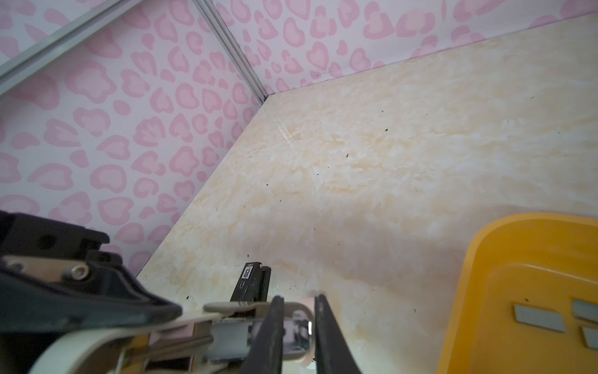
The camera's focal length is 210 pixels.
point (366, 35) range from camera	20.2 inches.
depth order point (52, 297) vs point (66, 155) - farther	Point (66, 155).
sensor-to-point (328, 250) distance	12.1 inches.
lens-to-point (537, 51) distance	12.8 inches.
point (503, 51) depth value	14.1 inches.
